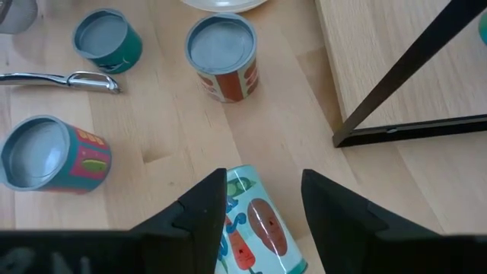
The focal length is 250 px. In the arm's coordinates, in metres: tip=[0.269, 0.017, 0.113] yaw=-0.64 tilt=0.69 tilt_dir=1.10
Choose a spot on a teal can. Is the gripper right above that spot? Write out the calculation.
Teal can: pixel (107, 41)
Spot straight below the gripper: (272, 195)
Offset right in the image ≈ -0.172 m
Offset up in the image ≈ 0.164 m
Image right, in the arm's axes = (cos(yaw), sin(yaw)) = (cos(-0.64), sin(-0.64)) = (0.802, -0.597)
Image up, in the arm's axes = (-sin(yaw), cos(yaw)) = (0.597, 0.802)
Move = offset right · image right + offset up · image up = -0.172 · (0.802, -0.597) + 0.164 · (0.597, 0.802) = (-0.040, 0.234) m
New position = tip + move = (0.269, 0.017) + (-0.040, 0.234) = (0.229, 0.251) m
Length of the move = √((-0.040)² + 0.234²) = 0.237 m
Lined up (within 0.02 m)? 0.237 ≥ 0.02, so no
